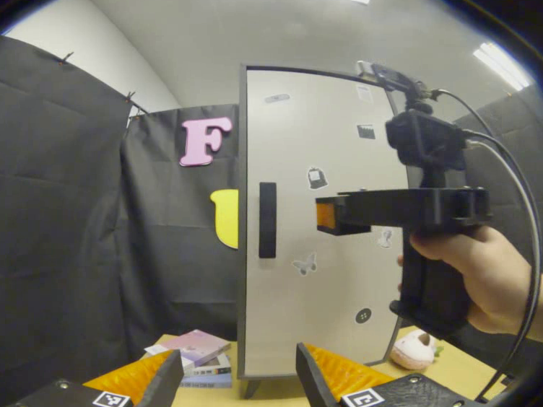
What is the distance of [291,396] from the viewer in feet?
1.469

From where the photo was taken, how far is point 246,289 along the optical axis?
435 mm

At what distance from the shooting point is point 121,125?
1.128 metres

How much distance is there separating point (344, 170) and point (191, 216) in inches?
33.06

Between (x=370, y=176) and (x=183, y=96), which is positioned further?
(x=183, y=96)

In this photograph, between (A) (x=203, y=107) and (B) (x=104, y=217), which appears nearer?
(B) (x=104, y=217)

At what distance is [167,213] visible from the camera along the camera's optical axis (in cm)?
107.9

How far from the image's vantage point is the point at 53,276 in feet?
1.884

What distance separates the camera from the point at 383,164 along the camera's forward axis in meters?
0.511

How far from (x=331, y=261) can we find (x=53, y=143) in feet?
3.789

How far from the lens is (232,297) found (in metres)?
0.990

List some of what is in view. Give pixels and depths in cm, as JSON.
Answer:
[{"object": "pale cabinet door", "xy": [323, 255], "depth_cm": 46.0}]

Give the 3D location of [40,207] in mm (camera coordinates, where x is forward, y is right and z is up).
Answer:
(566, -898, 21)

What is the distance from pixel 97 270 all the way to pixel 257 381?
89.0cm

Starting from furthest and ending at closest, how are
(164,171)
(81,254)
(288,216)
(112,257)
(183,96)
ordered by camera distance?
(183,96) → (164,171) → (112,257) → (81,254) → (288,216)

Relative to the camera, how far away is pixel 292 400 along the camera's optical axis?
16.76 inches

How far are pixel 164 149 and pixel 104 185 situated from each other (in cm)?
42.0

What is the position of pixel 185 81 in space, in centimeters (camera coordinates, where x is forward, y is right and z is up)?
(251.2, -104.1, 188.9)
